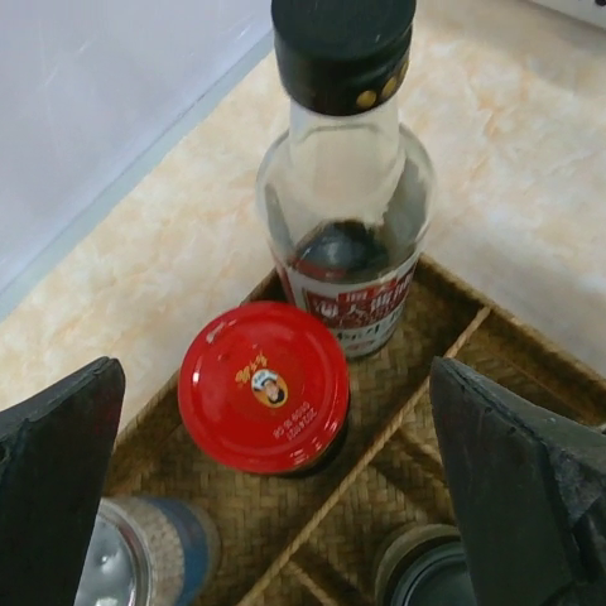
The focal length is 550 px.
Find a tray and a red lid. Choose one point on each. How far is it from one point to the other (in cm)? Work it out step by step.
Tray: at (307, 527), depth ≈ 25.9 cm
Red lid: at (263, 371), depth ≈ 20.8 cm
Offset in the image plane ≈ 8.3 cm
Depth offset = 25.9 − 20.8 = 5.1 cm
Straight-line distance = √(offset in the image plane² + depth offset²) = √(8.3² + 5.1²) = 9.7 cm
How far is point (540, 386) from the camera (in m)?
0.32
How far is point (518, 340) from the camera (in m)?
0.30
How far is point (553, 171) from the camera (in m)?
0.37
